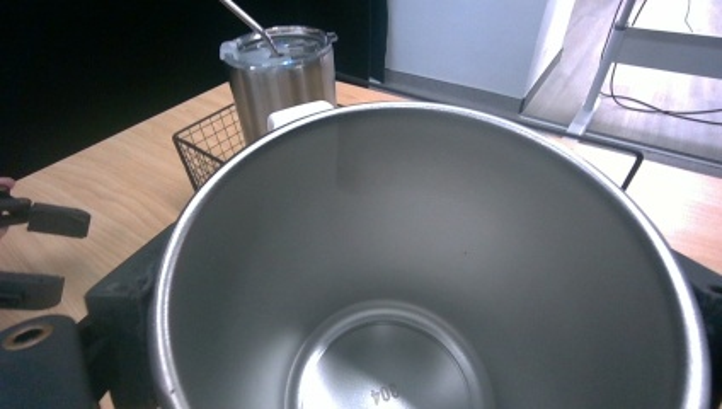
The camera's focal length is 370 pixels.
the point at (649, 154) observed depth (feet) ... 5
real distance the point at (649, 154) to the point at (593, 307) (feet) ... 6
depth reading for the point at (651, 58) (feet) ... 5
